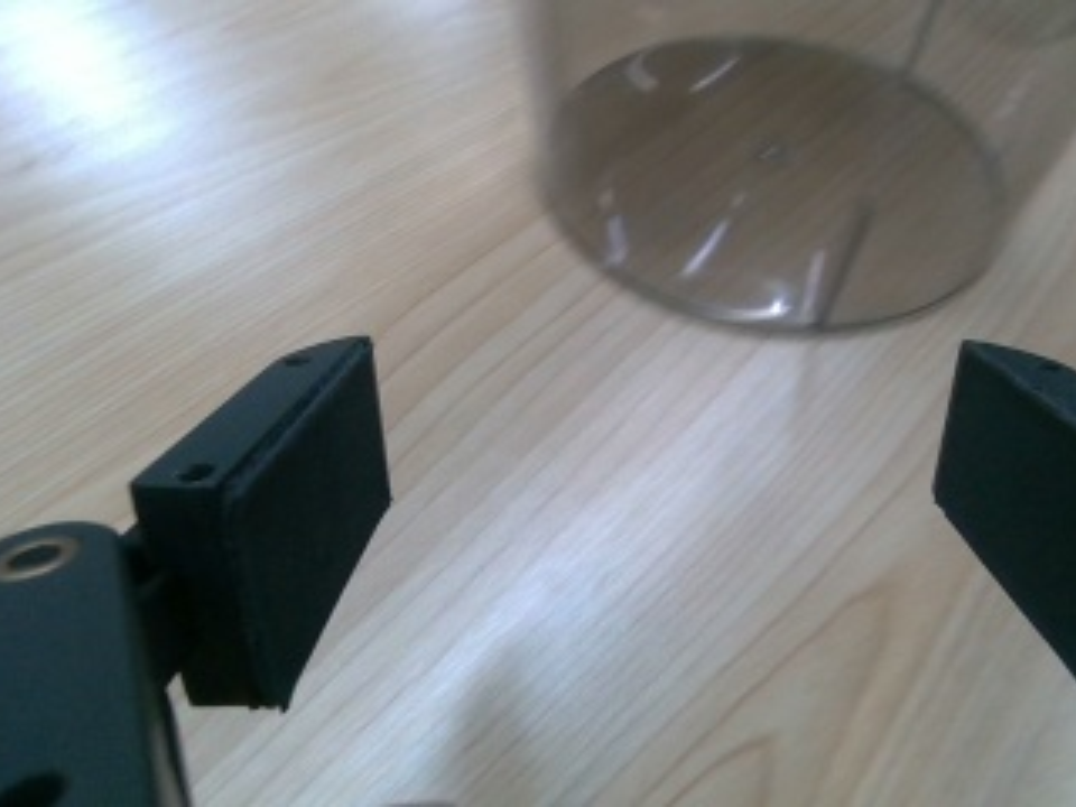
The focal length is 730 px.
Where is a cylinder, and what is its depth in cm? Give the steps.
Pixel: (798, 146)
Opposite edges: (539, 164), (1050, 164)
Size in the image = 1050 − 539 = 511 px
Real size ≈ 16.1 cm
Depth = focal length × real size / size in the image = 730 × 16.1 / 511 = 23.0 cm
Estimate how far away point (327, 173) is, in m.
0.220
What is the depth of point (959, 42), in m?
0.271
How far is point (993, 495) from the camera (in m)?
0.094
